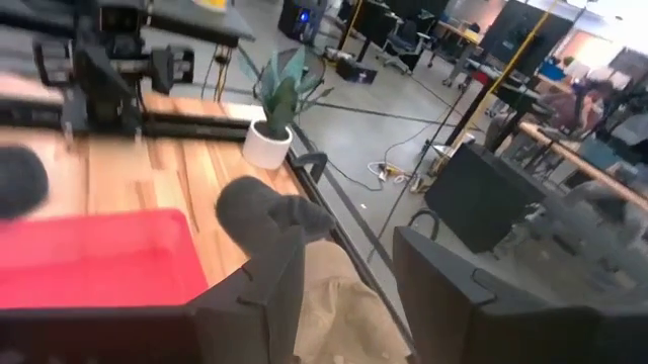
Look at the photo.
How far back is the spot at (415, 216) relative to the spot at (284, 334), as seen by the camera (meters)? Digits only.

2.28

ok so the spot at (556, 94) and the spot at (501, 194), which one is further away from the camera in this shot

spot at (556, 94)

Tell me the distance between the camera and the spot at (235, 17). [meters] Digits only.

1.04

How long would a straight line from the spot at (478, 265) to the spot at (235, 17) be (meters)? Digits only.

2.34

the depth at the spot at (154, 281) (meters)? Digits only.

0.44

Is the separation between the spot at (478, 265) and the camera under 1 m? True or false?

False.

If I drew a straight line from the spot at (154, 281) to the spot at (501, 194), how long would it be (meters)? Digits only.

2.39

